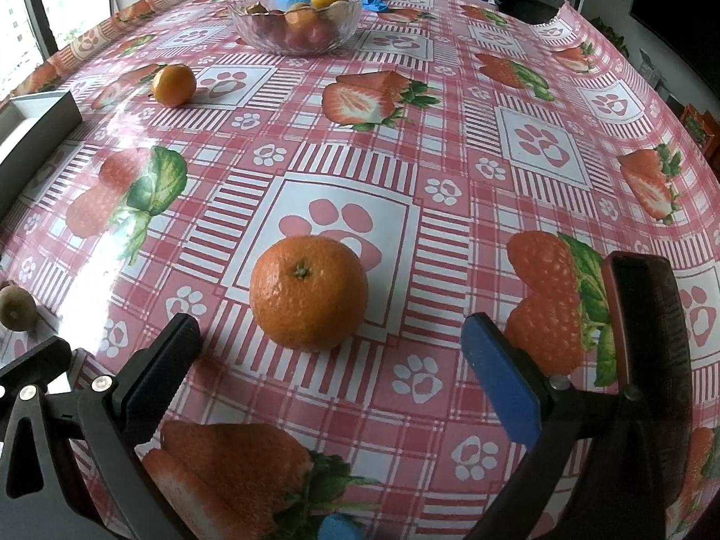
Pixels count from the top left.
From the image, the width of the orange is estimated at 1.5 inches.
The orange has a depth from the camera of 3.5 inches.
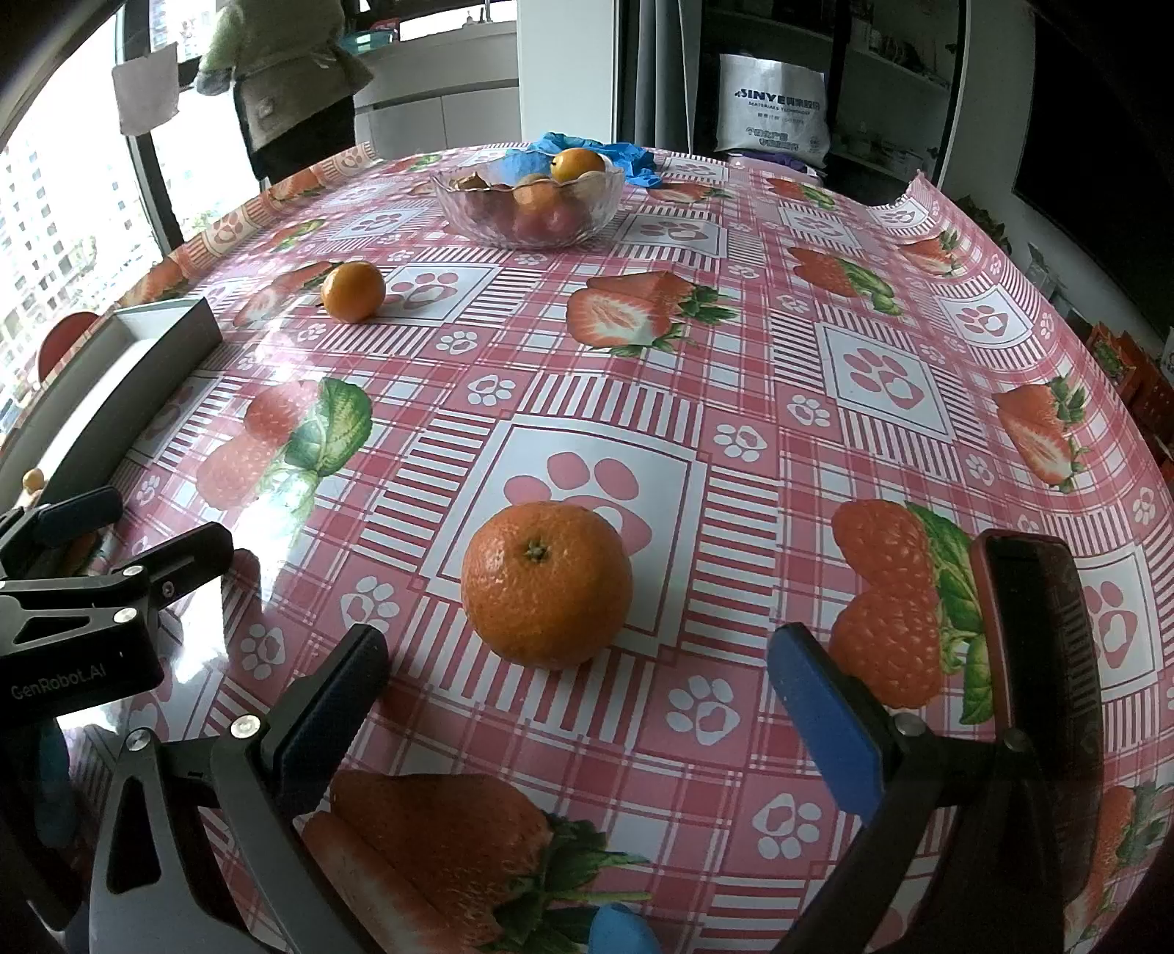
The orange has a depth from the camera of 3.6 inches.
